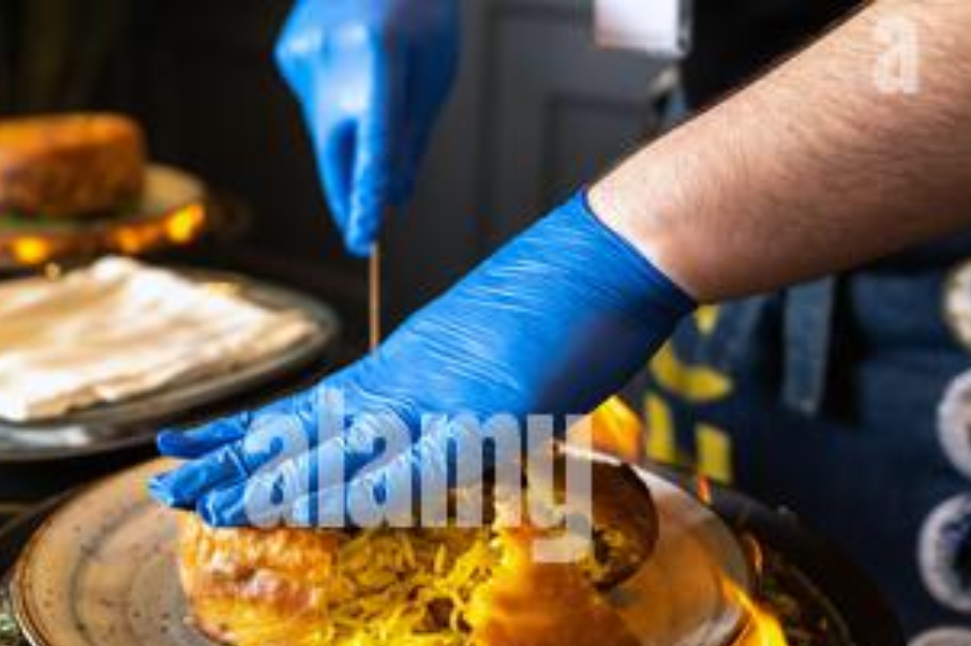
(1) Can you tell how far the blue nitrile glove located at (448, 364) is from the camera? I need it in inches. Digits only.
Solution: 38.3
(2) What's the distance from my viewpoint to the browned flatbread crust located at (506, 612)? I need it in inches. Digits only.
Solution: 34.7
(3) Are the camera and the white cloth napkin separated by more than 30 inches? Answer yes or no.
Solution: yes
(4) Work out how far the spot at (136, 441) is from the camera's viewpoint. I need it in inches. Digits only.
Solution: 47.5
(5) what depth is the spot at (953, 155) at
I need it in inches. Digits only.
Solution: 35.4
(6) Say the depth of the spot at (798, 567). I need it in inches. Digits only.
Solution: 40.7
(7) distance from camera to the spot at (667, 609)? I need it in inches. Digits only.
Solution: 37.6
(8) Q: distance between the blue nitrile glove located at (448, 364) and the white cloth napkin located at (65, 335)? I need it in inches. Digits only.
Solution: 17.6
